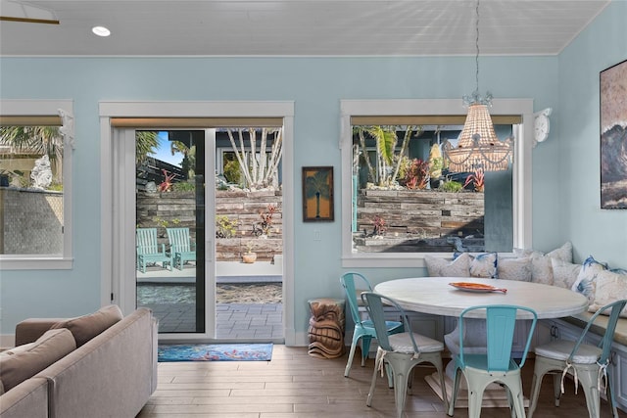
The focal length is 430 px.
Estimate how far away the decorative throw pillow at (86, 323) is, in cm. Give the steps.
Opposite edges: (49, 329), (118, 306)
True size ≈ 37.4 cm
Size in the image = √((118 − 49)² + (329 − 306)²) = 73 px
Distance from the camera = focal length × true size ÷ size in the image = 430 × 37.4 ÷ 73 = 220.3 cm
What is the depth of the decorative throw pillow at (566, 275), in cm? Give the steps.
Opposite edges: (551, 262), (580, 269)
True size ≈ 25.3 cm
Size in the image = √((580 − 551)² + (269 − 262)²) = 30 px
Distance from the camera = focal length × true size ÷ size in the image = 430 × 25.3 ÷ 30 = 362.6 cm
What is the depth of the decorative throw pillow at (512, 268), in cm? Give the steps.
Opposite edges: (497, 269), (531, 269)
True size ≈ 30.1 cm
Size in the image = 531 − 497 = 34 px
Distance from the camera = focal length × true size ÷ size in the image = 430 × 30.1 ÷ 34 = 380.7 cm
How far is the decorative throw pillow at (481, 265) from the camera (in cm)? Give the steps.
Opposite edges: (469, 265), (496, 265)
True size ≈ 24.4 cm
Size in the image = 496 − 469 = 27 px
Distance from the camera = focal length × true size ÷ size in the image = 430 × 24.4 ÷ 27 = 388.6 cm
